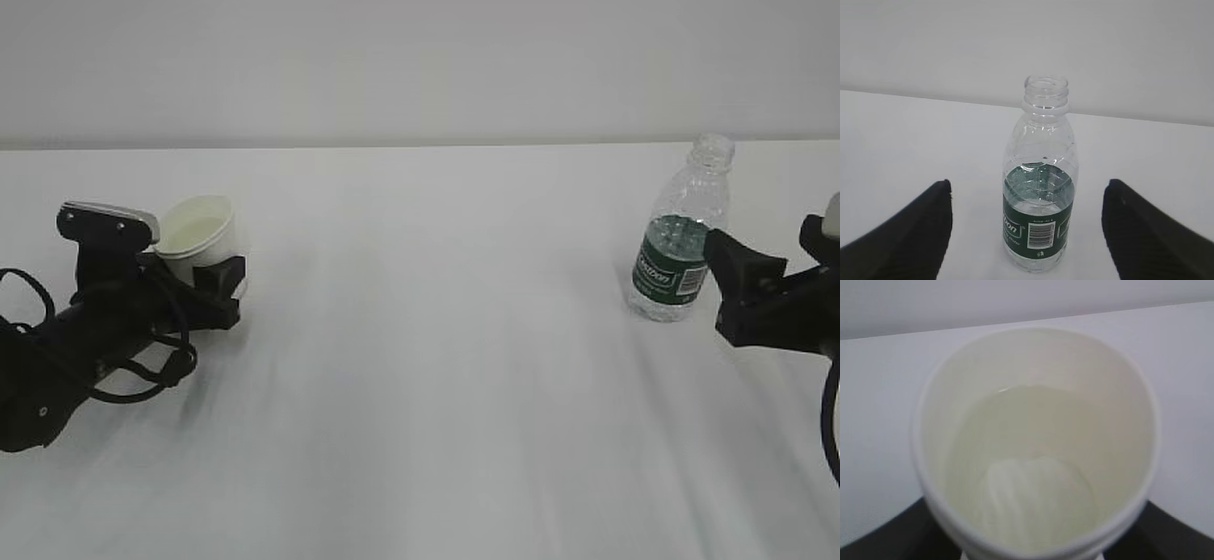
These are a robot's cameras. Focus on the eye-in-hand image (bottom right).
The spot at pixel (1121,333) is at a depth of 32.3 cm.
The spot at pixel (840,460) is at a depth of 17.2 cm.
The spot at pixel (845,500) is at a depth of 15.1 cm.
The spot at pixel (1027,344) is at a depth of 10.4 cm.
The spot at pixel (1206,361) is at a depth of 27.7 cm.
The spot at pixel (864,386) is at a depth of 23.3 cm.
